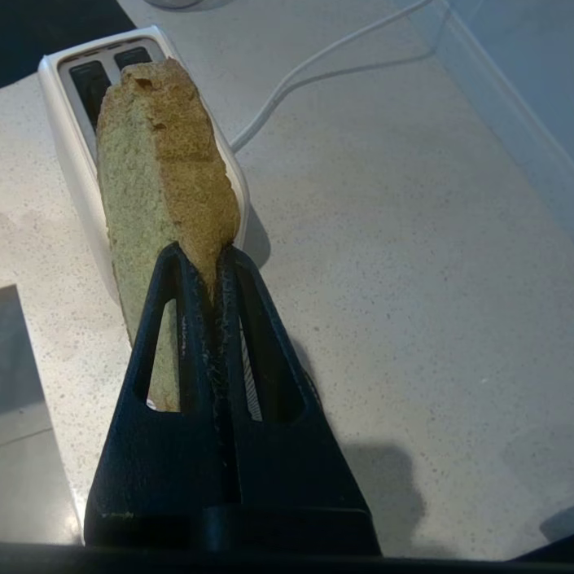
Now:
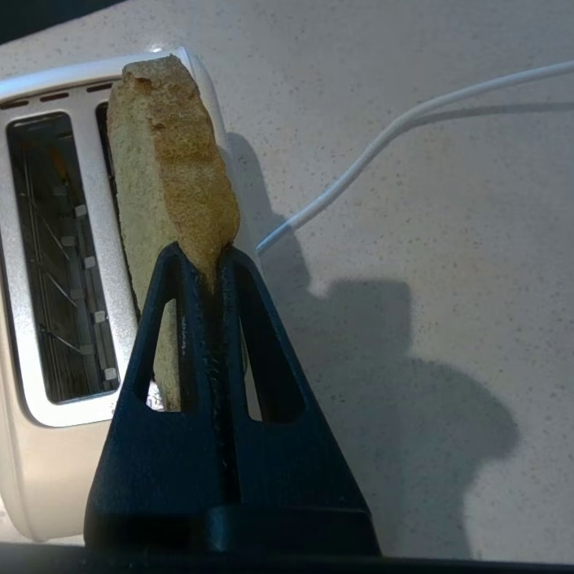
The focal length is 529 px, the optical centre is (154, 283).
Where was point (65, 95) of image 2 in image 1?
[97, 52]
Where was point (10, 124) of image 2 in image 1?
[70, 69]
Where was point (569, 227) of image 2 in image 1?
[403, 128]
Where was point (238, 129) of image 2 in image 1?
hidden
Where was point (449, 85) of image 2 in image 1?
[314, 62]
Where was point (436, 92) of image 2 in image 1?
[307, 66]
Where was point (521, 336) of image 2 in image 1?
[388, 191]
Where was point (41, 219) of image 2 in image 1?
[95, 106]
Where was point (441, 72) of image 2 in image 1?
[308, 55]
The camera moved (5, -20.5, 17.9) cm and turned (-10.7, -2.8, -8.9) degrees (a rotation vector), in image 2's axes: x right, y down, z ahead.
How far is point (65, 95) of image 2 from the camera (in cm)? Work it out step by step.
In image 1: (97, 52)
Lens distortion: small
Without the rotation = (97, 52) rotated by (10.7, 2.8, 8.9) degrees = (167, -81)
Parallax in y = -81 − 95 = -176 px
Pixels from centre = -81 − 283 = -364 px
Depth = (focal length × move down − pixels from centre × move ahead) ÷ parallax = (529 × (-20.5) − (-364) × 17.9) ÷ (-176) = (-10844.5 − (-6515.6)) ÷ (-176) = -4328.9 ÷ (-176) = 24.6 cm
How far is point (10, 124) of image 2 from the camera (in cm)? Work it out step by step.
In image 1: (70, 69)
Lens distortion: small
Without the rotation = (70, 69) rotated by (10.7, 2.8, 8.9) degrees = (135, -65)
Parallax in y = -65 − 124 = -189 px
Pixels from centre = -65 − 283 = -348 px
Depth = (focal length × move down − pixels from centre × move ahead) ÷ parallax = (529 × (-20.5) − (-348) × 17.9) ÷ (-189) = (-10844.5 − (-6229.2)) ÷ (-189) = -4615.3 ÷ (-189) = 24.4 cm
